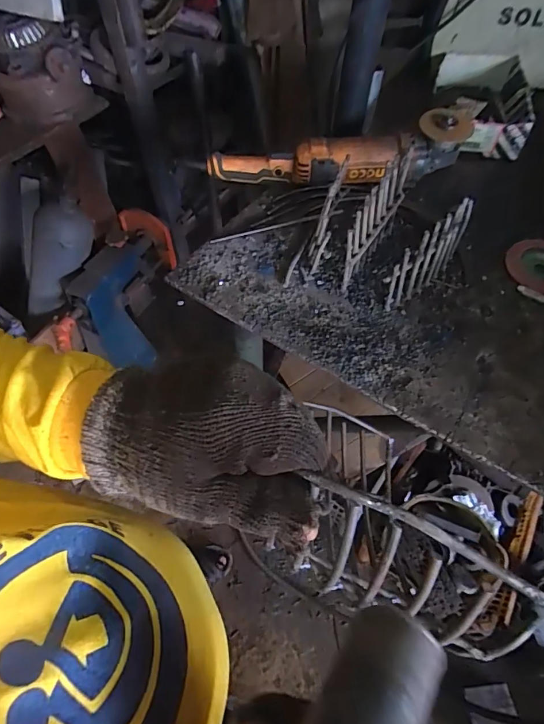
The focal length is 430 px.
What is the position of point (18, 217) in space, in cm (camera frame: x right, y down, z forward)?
(-90.5, -51.6, 151.9)

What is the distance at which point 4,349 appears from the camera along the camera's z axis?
276 mm

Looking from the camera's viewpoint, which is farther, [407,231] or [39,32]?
[39,32]

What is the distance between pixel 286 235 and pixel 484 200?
30.7 cm

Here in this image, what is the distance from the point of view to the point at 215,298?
0.539m

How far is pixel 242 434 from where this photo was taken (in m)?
0.201

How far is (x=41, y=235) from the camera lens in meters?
1.157

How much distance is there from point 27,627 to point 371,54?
0.776 metres

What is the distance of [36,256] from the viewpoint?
1.179 meters

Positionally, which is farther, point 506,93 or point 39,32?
point 39,32

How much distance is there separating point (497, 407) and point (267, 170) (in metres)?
0.453

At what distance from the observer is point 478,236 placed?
24.42 inches

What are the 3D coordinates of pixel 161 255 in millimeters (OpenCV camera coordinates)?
(-363, -350, 1401)

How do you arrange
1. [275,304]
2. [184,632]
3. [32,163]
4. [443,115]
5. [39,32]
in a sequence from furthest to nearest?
[32,163], [39,32], [443,115], [275,304], [184,632]

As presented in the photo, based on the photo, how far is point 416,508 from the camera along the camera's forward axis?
1.093m

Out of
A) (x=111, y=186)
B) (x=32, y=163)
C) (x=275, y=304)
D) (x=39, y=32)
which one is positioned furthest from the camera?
(x=111, y=186)

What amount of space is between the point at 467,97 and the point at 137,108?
0.820 metres

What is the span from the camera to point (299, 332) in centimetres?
51.4

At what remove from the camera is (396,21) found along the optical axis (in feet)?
2.770

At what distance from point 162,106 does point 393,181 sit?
1043 mm

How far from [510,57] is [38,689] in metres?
1.045

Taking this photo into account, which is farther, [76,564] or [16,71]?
[16,71]

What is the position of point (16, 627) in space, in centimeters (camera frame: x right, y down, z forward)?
(-11.9, 12.5, 19.8)
